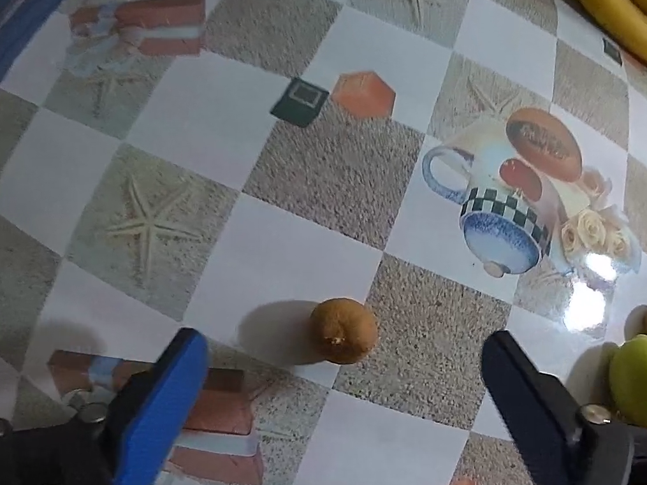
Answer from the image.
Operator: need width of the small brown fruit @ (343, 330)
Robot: 1.0 inches.
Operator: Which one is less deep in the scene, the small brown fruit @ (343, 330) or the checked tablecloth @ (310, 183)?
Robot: The small brown fruit.
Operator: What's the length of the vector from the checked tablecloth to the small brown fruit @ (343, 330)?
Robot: 2.7 inches.
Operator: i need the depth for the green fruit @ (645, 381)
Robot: 5.3 inches.
